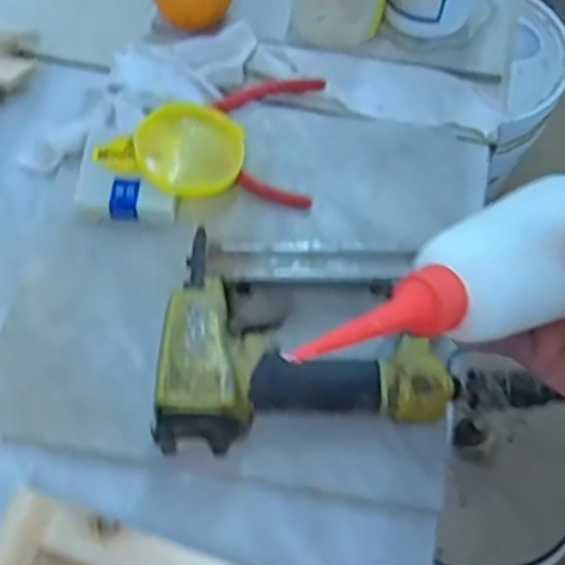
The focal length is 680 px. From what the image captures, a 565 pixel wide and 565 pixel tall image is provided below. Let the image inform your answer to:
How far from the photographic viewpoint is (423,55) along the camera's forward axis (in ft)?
1.966

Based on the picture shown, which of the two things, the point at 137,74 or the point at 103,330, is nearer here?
the point at 103,330

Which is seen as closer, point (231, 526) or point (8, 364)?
point (231, 526)

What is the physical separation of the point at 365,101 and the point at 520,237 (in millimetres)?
300

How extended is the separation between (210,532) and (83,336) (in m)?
0.156

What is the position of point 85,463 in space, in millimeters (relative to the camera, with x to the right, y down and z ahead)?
(-123, 113, 409)

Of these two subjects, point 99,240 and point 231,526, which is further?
point 99,240

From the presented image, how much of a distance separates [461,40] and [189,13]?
0.752 ft

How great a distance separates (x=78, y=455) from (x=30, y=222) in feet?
0.619

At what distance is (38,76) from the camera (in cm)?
57.0

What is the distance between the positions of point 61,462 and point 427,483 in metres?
0.224

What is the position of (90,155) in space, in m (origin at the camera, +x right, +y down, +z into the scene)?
(-0.146, -0.096, 0.509)

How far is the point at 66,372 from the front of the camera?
439mm

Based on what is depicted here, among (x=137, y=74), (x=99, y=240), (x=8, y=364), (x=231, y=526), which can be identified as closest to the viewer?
(x=231, y=526)

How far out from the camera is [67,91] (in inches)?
22.11

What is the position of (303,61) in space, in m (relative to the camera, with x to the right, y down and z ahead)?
(0.015, -0.181, 0.584)

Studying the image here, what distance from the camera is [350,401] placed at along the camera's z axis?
0.409 meters

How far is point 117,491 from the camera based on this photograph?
0.402 metres

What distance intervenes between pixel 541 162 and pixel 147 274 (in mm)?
1190

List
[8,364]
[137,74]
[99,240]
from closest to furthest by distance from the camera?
[8,364]
[99,240]
[137,74]

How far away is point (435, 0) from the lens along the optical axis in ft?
1.875

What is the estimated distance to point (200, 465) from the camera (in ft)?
1.349

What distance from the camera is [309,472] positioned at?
1.374ft
